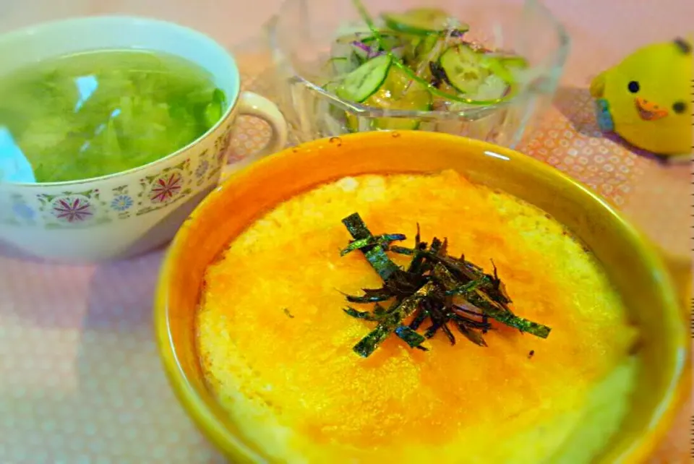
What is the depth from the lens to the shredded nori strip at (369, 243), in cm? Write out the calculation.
Opposite edges: (340, 252), (404, 234)
Real size across the line of sight ≈ 2.5 cm
Apparent size = √((404 - 340)² + (252 - 234)²) = 66 px
Focal length ≈ 910 px
Depth = focal length · real size / apparent size = 910 · 2.5 / 66 = 34.5 cm
